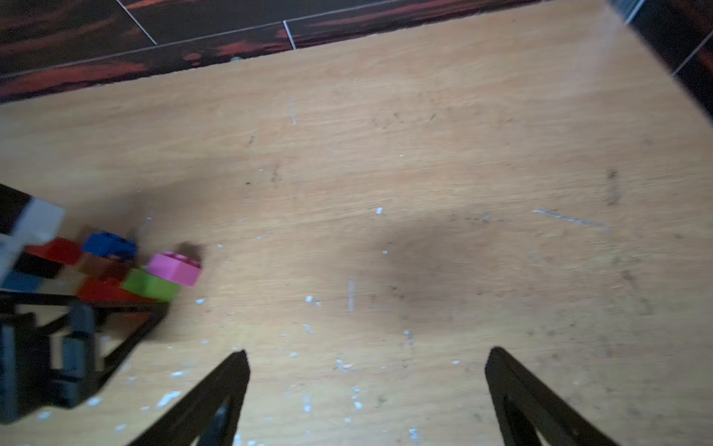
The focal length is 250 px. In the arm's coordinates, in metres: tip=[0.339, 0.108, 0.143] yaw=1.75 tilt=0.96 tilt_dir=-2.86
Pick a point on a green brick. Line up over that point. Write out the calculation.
Green brick: pixel (142, 284)
Spot straight below the gripper: (383, 364)
Error right in the image ≈ -0.224 m
Error up in the image ≈ 0.060 m
Image right, in the arm's axes = (cos(yaw), sin(yaw)) = (cos(1.75), sin(1.75)) = (-0.178, 0.984)
Image up, in the arm's axes = (-sin(yaw), cos(yaw)) = (-0.984, -0.178)
Move = error right · image right + error up · image up = -0.224 · (-0.178, 0.984) + 0.060 · (-0.984, -0.178) = (-0.019, -0.231) m
Goal = tip + move = (0.339, 0.108) + (-0.019, -0.231) = (0.320, -0.123) m
Distance to move = √((-0.019)² + (-0.231)²) = 0.232 m
Already lined up (within 0.02 m)? 0.232 ≥ 0.02, so no
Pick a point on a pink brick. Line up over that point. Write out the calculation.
Pink brick: pixel (172, 267)
Spot straight below the gripper: (383, 364)
Error right in the image ≈ -0.205 m
Error up in the image ≈ 0.077 m
Image right, in the arm's axes = (cos(yaw), sin(yaw)) = (cos(1.75), sin(1.75)) = (-0.178, 0.984)
Image up, in the arm's axes = (-sin(yaw), cos(yaw)) = (-0.984, -0.178)
Move = error right · image right + error up · image up = -0.205 · (-0.178, 0.984) + 0.077 · (-0.984, -0.178) = (-0.039, -0.215) m
Goal = tip + move = (0.339, 0.108) + (-0.039, -0.215) = (0.300, -0.107) m
Distance to move = √((-0.039)² + (-0.215)²) = 0.219 m
Already lined up (within 0.02 m)? 0.219 ≥ 0.02, so no
